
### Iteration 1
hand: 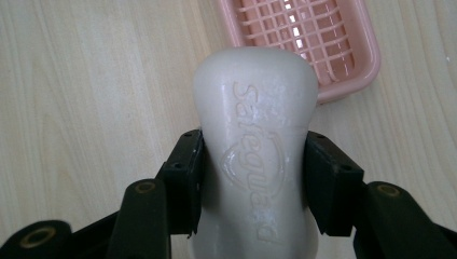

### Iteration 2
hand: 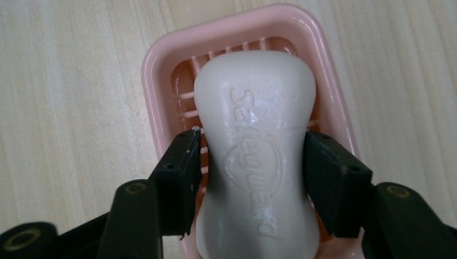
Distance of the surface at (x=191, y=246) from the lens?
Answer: About 8.6 centimetres from the camera.
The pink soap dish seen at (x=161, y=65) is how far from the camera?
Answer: The pink soap dish seen at (x=161, y=65) sits about 10.6 centimetres away.
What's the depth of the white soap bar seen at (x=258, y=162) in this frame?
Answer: It's roughly 7.7 centimetres from the lens.
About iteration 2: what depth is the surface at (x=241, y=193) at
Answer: Looks like 7.7 centimetres.
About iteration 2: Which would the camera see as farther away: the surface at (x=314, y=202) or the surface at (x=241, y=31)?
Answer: The surface at (x=241, y=31) is more distant.
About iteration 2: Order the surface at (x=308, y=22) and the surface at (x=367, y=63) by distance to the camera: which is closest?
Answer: The surface at (x=308, y=22) is in front.
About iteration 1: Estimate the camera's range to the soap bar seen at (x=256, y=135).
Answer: Roughly 8.0 centimetres.
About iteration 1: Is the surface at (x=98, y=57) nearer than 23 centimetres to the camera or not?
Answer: Yes.
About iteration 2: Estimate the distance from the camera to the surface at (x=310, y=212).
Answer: About 8.4 centimetres.
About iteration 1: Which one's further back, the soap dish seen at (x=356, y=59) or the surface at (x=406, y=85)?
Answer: The surface at (x=406, y=85), by depth.
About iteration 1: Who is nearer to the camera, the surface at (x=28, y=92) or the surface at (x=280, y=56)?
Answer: The surface at (x=280, y=56), it seems.
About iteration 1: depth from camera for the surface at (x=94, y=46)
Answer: The camera is 17.6 centimetres from the surface at (x=94, y=46).
